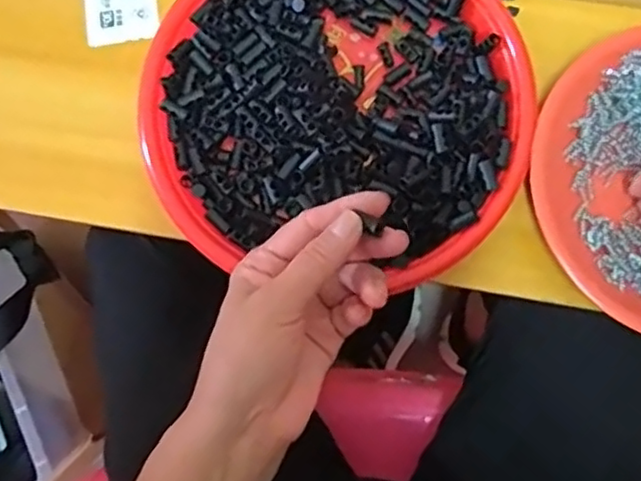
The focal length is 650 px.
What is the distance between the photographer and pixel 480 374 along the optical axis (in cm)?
51.0

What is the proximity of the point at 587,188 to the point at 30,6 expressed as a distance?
393mm

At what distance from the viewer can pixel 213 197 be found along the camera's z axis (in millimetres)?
405

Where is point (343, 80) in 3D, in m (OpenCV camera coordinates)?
(0.016, -0.106, 0.416)

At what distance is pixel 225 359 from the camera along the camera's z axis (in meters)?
0.31

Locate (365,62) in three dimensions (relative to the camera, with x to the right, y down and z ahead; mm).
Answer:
(30, -120, 422)

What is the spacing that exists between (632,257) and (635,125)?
0.08 meters

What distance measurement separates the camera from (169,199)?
0.41m

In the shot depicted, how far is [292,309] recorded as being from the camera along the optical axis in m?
0.31

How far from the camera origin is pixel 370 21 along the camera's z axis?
42.0cm

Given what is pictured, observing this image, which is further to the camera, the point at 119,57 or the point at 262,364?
the point at 119,57

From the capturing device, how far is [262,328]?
307 millimetres

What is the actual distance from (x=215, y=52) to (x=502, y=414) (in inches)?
12.58

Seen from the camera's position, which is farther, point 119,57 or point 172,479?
point 119,57

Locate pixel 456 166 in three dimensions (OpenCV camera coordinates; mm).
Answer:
(85, -47, 397)

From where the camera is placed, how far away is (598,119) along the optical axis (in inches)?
15.81

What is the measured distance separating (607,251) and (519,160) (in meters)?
0.08

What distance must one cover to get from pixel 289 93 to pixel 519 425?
27.2 cm

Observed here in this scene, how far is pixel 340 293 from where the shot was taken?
34.9 cm

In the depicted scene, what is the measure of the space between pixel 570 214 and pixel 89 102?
0.32m
